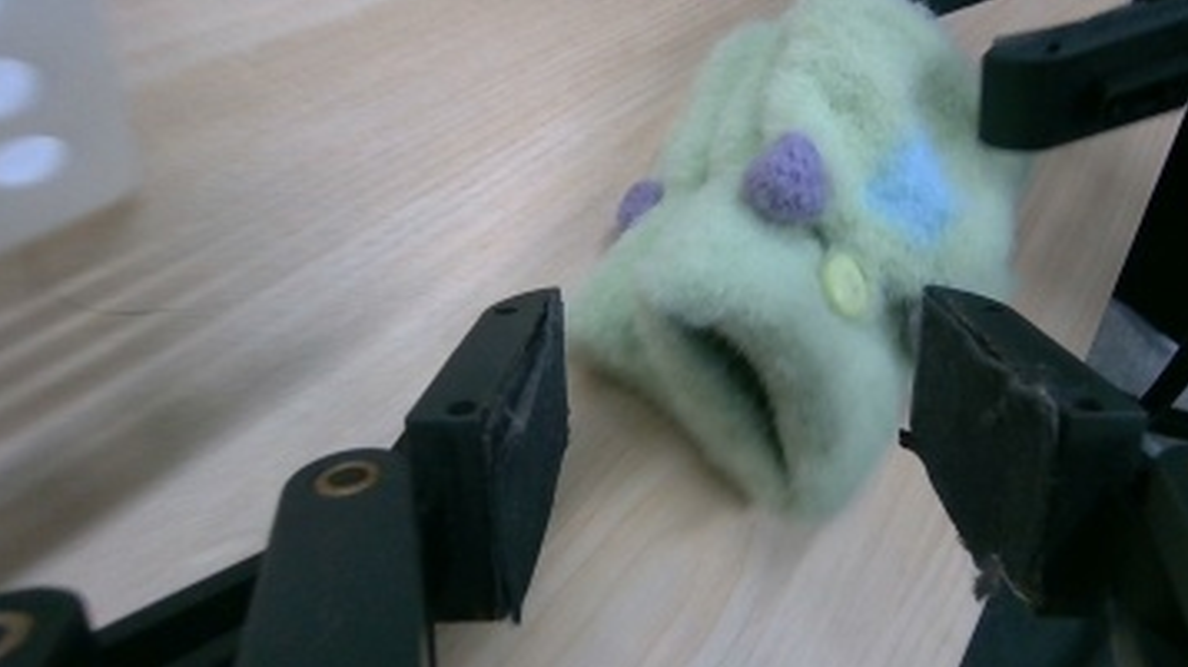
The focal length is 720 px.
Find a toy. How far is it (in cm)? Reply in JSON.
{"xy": [781, 306], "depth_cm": 11.8}
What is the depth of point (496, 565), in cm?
7.0
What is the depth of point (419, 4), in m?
0.163
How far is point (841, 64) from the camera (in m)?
0.141
